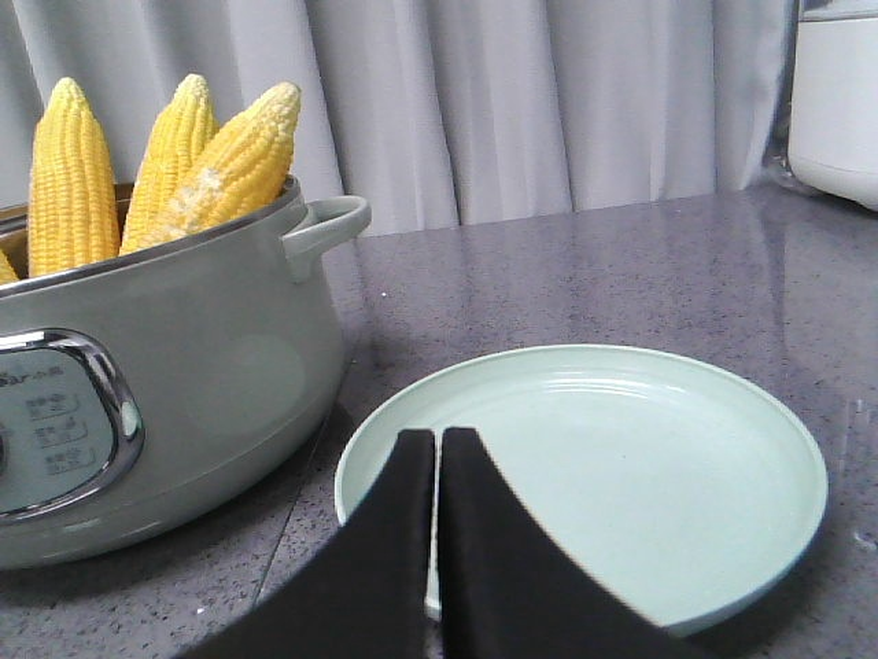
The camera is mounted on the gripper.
In which direction and by how much should the end effector translate sideways to align with the green plate, in cm?
Answer:
Right: 7.7 cm.
Tell me whether the jaws would still fall short of the green plate once pushed 20 cm along their axis. Answer yes or no.
Answer:
No.
my fingertips and the pot, less than 40 cm apart? Answer yes or no.
Answer:
Yes.
